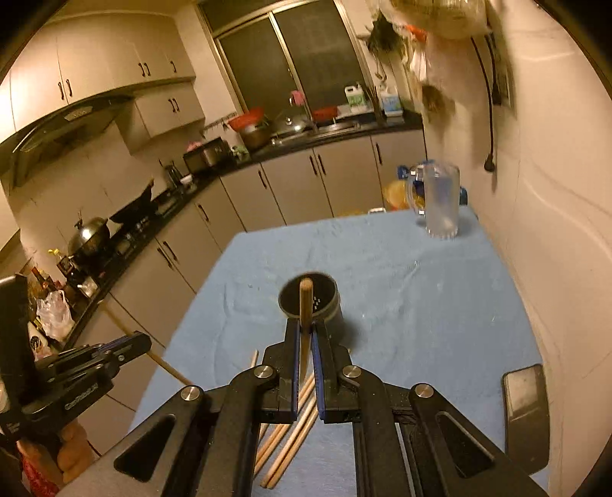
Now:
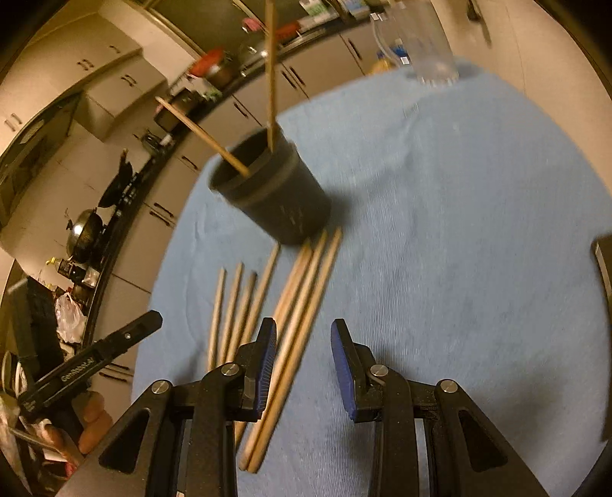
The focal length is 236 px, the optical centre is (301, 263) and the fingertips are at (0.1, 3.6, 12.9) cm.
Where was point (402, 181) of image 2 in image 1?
[393, 326]
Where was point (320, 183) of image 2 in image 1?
[341, 310]
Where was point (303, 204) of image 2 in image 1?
[333, 329]
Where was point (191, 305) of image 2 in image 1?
[220, 368]
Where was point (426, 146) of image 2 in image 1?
[415, 300]
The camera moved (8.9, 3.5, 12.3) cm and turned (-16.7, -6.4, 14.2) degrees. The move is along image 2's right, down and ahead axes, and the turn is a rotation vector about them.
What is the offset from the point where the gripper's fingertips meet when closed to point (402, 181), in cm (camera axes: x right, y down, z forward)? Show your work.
Match in image 1: (393, 326)
Lens distortion: too large to triangulate
Depth by eye ≈ 20.4 cm
Right of the camera ≈ 9.8 cm
Down from the camera ≈ -8.0 cm
Offset = (right, down, depth) - fingertips = (9.8, -8.0, 20.4) - (0.1, 3.6, 12.9) = (9.7, -11.6, 7.5) cm
Between the fingers? no
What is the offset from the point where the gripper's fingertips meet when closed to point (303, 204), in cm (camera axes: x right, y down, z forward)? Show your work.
Match in image 1: (333, 329)
Lens distortion: small
Corrected for the turn = (333, 329) rotated by (16.7, 6.4, -14.2) degrees = (366, 247)
Shift in x = 366 - 303 = 63 px
Pixels from centre = 366 - 301 = 65 px
Depth = (focal length · move right - pixels from centre · move ahead) / shift = (236 · 8.9 - 65 · 12.3) / 63 = (2100.4 - 799.5) / 63 = 1300.9 / 63 = 20.6 cm
Right of the camera ≈ 0.1 cm
Down from the camera ≈ -5.3 cm
Offset = (right, down, depth) - fingertips = (0.1, -5.3, 20.6) - (0.1, 3.6, 12.9) = (0.0, -8.9, 7.7) cm
Between the fingers? no
